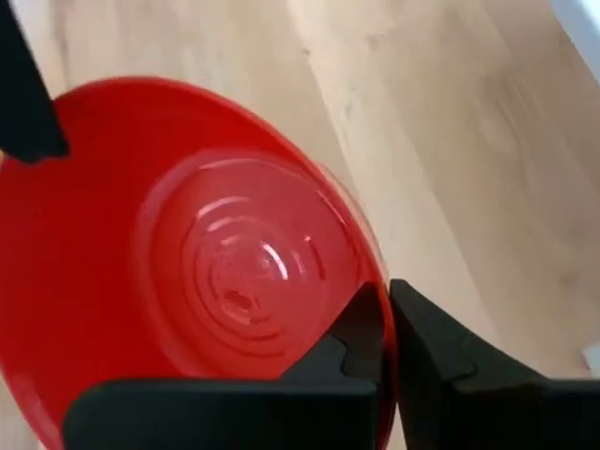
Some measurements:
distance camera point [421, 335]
approx. 0.07 metres

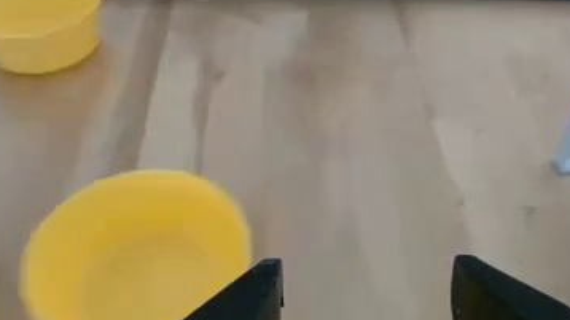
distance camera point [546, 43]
approx. 0.52 metres

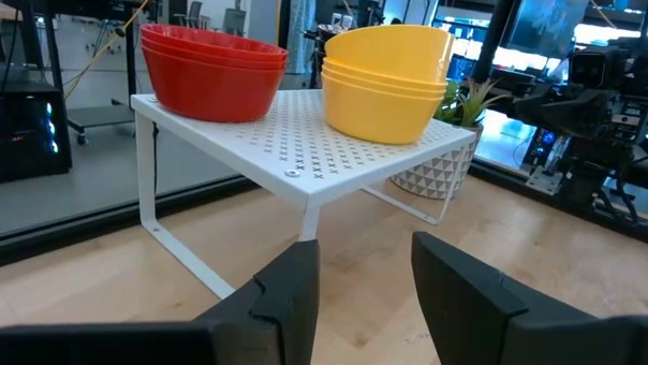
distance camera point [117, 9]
approx. 2.29 metres

